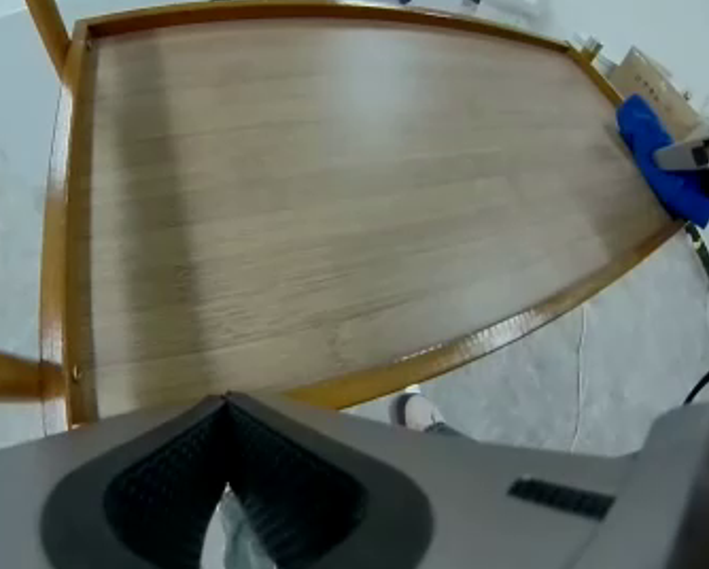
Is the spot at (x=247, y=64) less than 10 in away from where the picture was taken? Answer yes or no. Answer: yes
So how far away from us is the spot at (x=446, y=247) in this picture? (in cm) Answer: roughly 18.8 cm
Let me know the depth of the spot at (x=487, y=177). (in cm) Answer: roughly 22.5 cm
